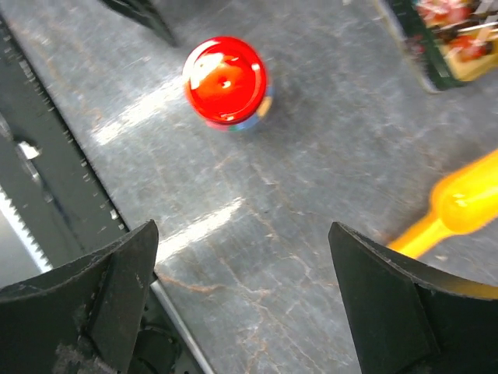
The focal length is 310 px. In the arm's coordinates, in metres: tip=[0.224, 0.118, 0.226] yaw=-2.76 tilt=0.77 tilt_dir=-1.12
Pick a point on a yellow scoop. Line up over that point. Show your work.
Yellow scoop: pixel (464, 198)
Where the gripper would land: (256, 187)
Error right in the picture ≈ 0.213 m
Error up in the picture ≈ -0.006 m
Picture right, in the arm's axes = (cos(yaw), sin(yaw)) = (cos(-2.76), sin(-2.76)) = (-0.928, -0.372)
Picture up, in the arm's axes = (-sin(yaw), cos(yaw)) = (0.372, -0.928)
Move = error right * picture right + error up * picture up = 0.213 * (-0.928, -0.372) + (-0.006) * (0.372, -0.928) = (-0.200, -0.074) m
Goal = tip + move = (0.224, 0.118) + (-0.200, -0.074) = (0.024, 0.044) m
Distance to move = sqrt((-0.200)^2 + (-0.074)^2) = 0.213 m
Lined up before moving (within 0.02 m)? 0.213 >= 0.02, so no
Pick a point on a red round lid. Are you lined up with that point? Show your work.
Red round lid: pixel (223, 70)
Where the gripper would land: (256, 187)
Error right in the picture ≈ -0.020 m
Error up in the picture ≈ 0.098 m
Picture right, in the arm's axes = (cos(yaw), sin(yaw)) = (cos(-2.76), sin(-2.76)) = (-0.928, -0.372)
Picture up, in the arm's axes = (-sin(yaw), cos(yaw)) = (0.372, -0.928)
Move = error right * picture right + error up * picture up = -0.020 * (-0.928, -0.372) + 0.098 * (0.372, -0.928) = (0.055, -0.084) m
Goal = tip + move = (0.224, 0.118) + (0.055, -0.084) = (0.279, 0.034) m
Distance to move = sqrt(0.055^2 + (-0.084)^2) = 0.100 m
Lined up (within 0.02 m)? 0.100 >= 0.02, so no
